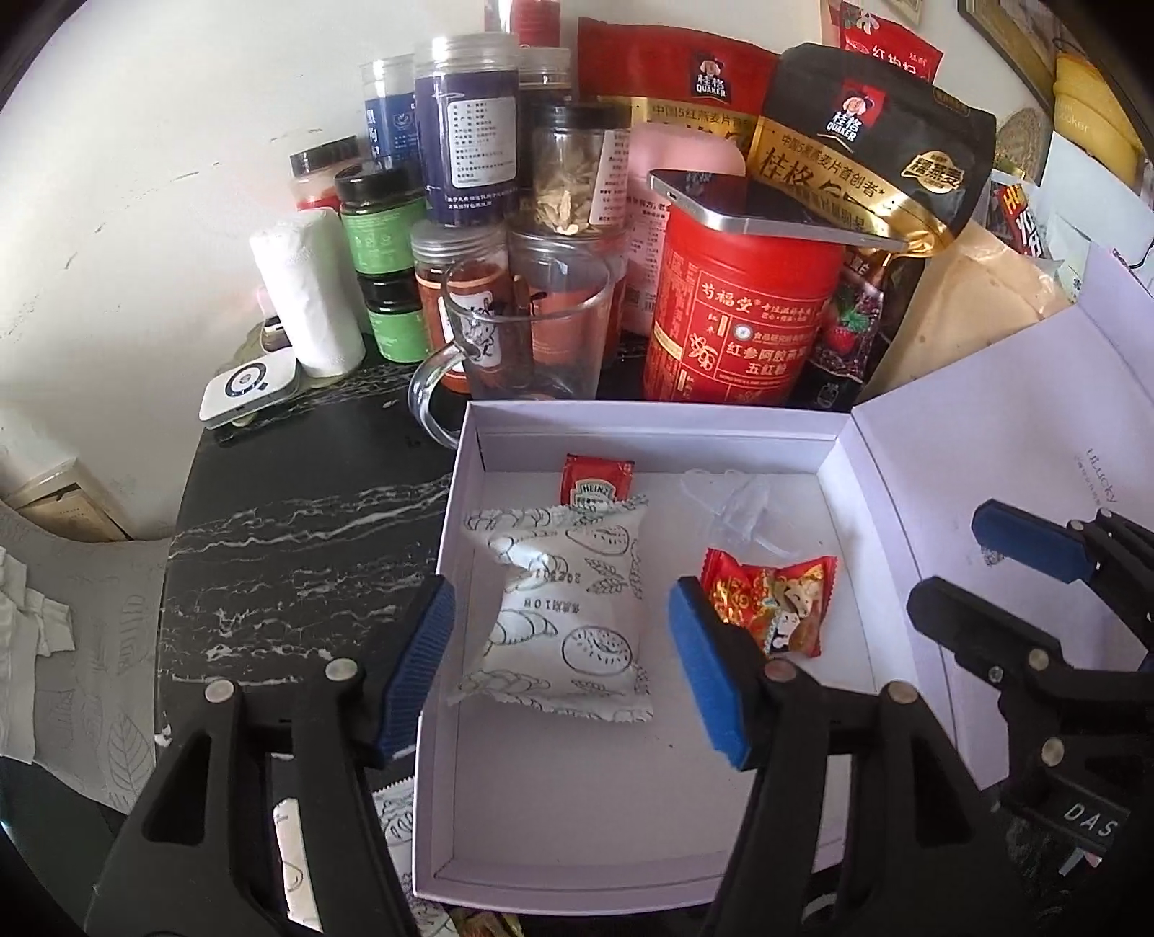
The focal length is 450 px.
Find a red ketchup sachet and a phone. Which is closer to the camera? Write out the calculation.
Red ketchup sachet: at (594, 482), depth ≈ 25.0 cm
Phone: at (763, 209), depth ≈ 16.0 cm
Compare the depths: 16.0 < 25.0
Closer: phone
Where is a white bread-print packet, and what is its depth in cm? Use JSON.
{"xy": [559, 613], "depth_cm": 16.9}
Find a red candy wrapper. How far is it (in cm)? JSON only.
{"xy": [768, 602], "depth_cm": 19.5}
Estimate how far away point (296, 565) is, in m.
0.233
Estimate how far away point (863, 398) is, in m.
0.284
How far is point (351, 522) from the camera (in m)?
0.254
